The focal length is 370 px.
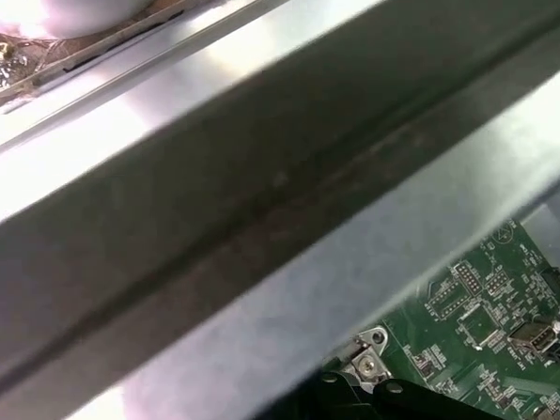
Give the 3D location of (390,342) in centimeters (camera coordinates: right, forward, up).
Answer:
(5.2, 17.5, -6.3)

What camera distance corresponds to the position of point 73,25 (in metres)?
0.189

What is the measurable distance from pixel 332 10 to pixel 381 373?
204 mm

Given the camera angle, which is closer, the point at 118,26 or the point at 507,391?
the point at 507,391

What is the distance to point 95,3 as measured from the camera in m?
0.184

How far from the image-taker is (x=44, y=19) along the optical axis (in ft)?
0.600

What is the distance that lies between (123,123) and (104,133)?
11 mm

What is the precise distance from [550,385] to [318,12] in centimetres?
23.7

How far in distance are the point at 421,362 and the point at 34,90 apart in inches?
9.49

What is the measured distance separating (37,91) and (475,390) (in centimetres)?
27.0

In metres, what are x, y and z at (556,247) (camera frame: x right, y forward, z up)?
(0.156, 0.208, -0.021)

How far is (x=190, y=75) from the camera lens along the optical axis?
21.0 centimetres

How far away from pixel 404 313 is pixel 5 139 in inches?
8.72

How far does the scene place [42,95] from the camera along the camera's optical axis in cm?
19.7

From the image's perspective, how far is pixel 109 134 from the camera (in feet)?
0.655

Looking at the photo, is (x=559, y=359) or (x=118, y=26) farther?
(x=118, y=26)

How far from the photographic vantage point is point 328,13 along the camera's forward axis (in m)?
0.225

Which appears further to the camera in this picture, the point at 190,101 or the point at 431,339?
the point at 190,101

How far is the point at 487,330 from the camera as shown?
0.596 ft

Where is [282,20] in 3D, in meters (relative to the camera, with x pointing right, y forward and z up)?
(0.001, 0.222, 0.114)

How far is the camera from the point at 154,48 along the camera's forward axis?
210 mm
